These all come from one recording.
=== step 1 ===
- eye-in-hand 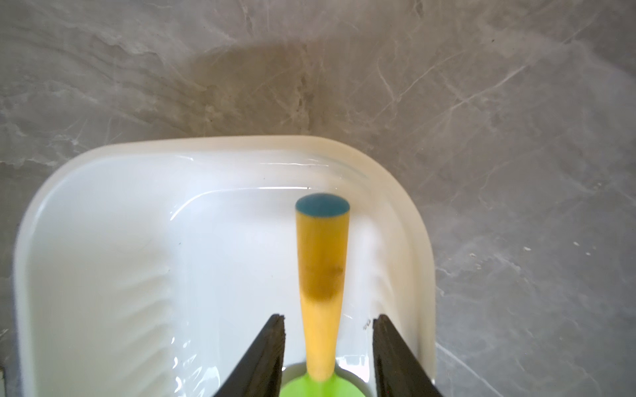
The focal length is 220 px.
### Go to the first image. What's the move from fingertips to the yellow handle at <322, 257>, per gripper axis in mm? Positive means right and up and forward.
(-1, +16, +22)

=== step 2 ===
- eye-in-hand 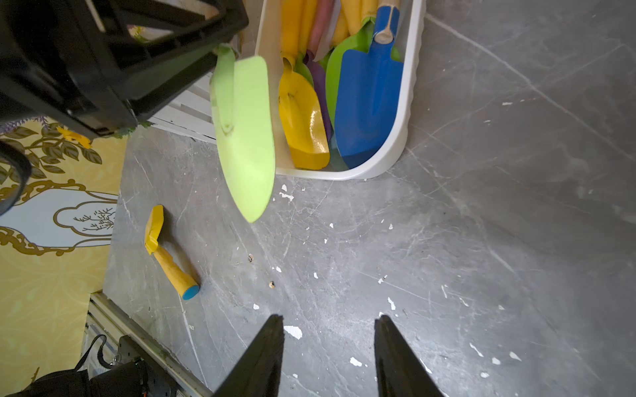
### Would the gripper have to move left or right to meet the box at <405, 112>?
right

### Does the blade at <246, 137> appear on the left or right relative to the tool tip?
left

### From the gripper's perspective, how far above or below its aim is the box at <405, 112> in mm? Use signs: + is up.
+69

